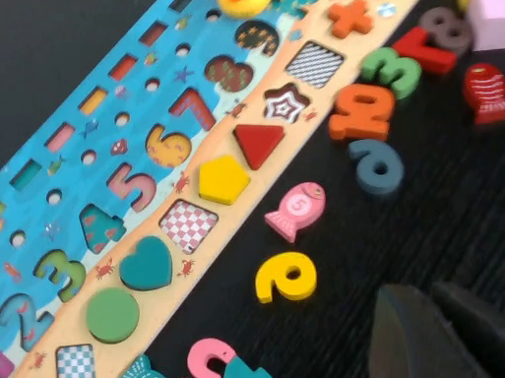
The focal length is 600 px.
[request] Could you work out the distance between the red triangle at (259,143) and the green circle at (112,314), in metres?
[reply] They're about 0.154 m apart.
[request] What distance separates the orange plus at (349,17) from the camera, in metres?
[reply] Depth: 0.457 m.
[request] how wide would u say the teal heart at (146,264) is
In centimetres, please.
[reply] About 3.5 cm across.
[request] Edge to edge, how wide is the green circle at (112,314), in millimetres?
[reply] I'd say 36 mm.
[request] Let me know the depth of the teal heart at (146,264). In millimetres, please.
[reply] Roughly 399 mm from the viewpoint.
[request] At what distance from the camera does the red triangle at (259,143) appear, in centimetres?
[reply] It's about 42.2 cm away.
